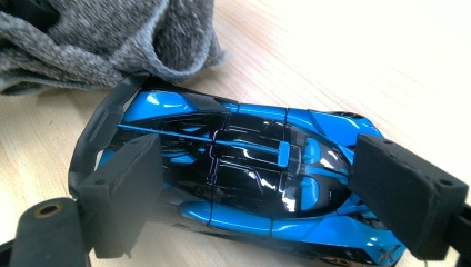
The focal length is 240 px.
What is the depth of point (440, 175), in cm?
6.2
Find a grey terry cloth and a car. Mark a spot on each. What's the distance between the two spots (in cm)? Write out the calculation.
Grey terry cloth: at (113, 38), depth ~ 12.6 cm
Car: at (257, 158), depth ~ 9.7 cm
Difference across the image ~ 9.4 cm
Depth difference = 12.6 - 9.7 = 2.9 cm
Straight-line distance = sqrt(difference across the image**2 + depth difference**2) = sqrt(9.4**2 + 2.9**2) = 9.8 cm
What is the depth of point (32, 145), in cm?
14.3
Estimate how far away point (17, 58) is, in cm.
12.4
